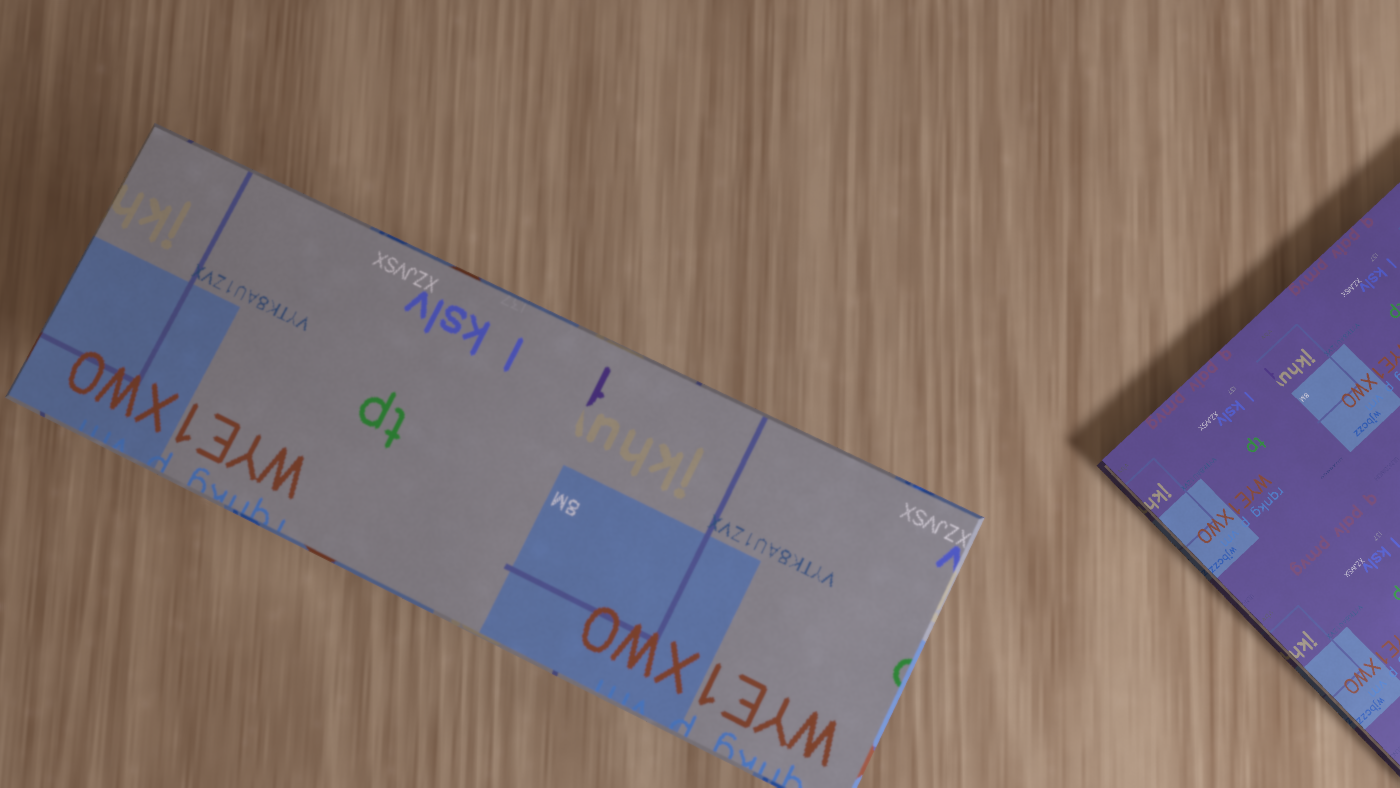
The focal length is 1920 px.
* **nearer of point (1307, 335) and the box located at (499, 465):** The box located at (499, 465).
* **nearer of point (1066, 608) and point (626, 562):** Point (626, 562).
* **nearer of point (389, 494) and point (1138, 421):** Point (389, 494).
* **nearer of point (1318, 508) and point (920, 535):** Point (920, 535).
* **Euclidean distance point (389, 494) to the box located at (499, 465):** 22 millimetres.
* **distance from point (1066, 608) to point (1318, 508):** 89 millimetres.
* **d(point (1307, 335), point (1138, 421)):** 62 millimetres.
